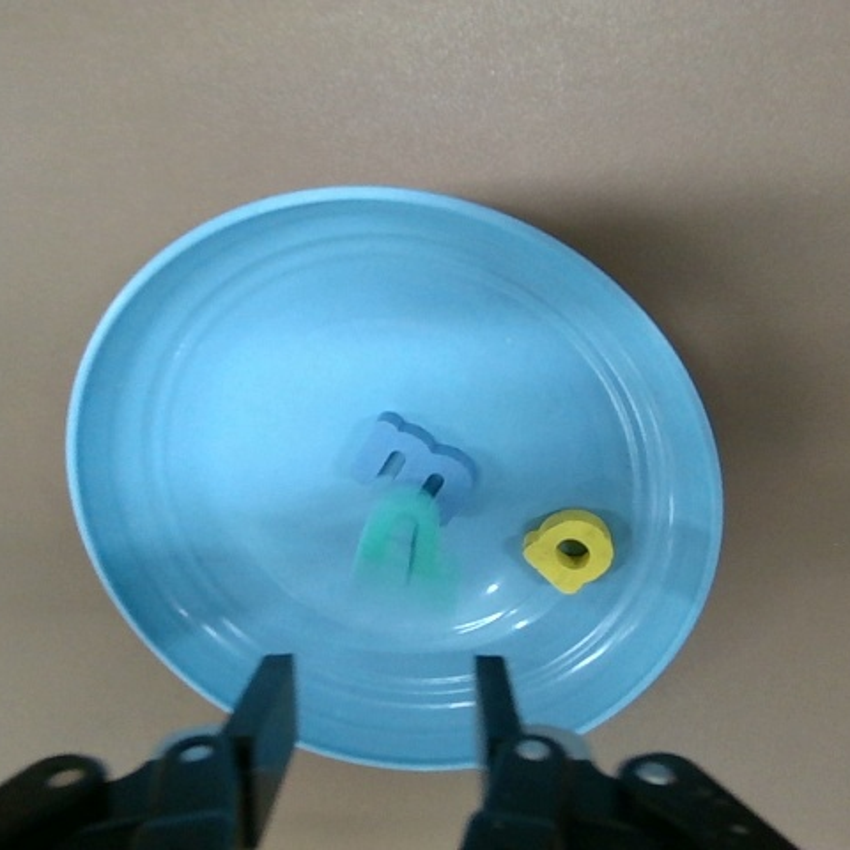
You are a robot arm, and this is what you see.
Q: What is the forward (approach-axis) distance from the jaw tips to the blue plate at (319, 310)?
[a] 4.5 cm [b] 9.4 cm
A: [a] 4.5 cm
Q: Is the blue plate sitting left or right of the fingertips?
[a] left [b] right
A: [a] left
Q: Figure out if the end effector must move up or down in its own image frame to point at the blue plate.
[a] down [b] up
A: [b] up
